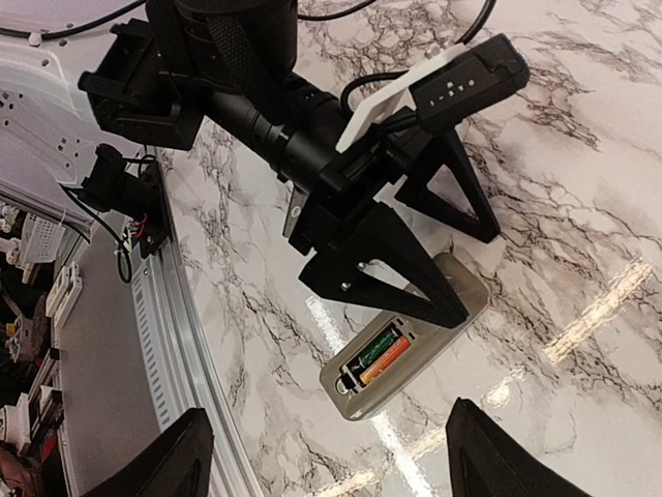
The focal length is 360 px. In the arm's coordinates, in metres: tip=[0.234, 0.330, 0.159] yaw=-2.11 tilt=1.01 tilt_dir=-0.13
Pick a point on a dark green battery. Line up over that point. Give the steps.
Dark green battery: pixel (391, 333)
Where the gripper would land: (450, 403)
Error right in the image ≈ -0.032 m
Error up in the image ≈ 0.050 m
Image right, in the arm's axes = (cos(yaw), sin(yaw)) = (cos(-2.11), sin(-2.11)) = (-0.513, -0.858)
Image up, in the arm's axes = (-sin(yaw), cos(yaw)) = (0.858, -0.513)
Move = error right × image right + error up × image up = -0.032 × (-0.513, -0.858) + 0.050 × (0.858, -0.513) = (0.059, 0.002) m
New position = tip + move = (0.234, 0.330) + (0.059, 0.002) = (0.293, 0.332) m
Distance to move = √(0.059² + 0.002²) = 0.059 m
Lined up before moving (within 0.02 m)? 0.059 ≥ 0.02, so no
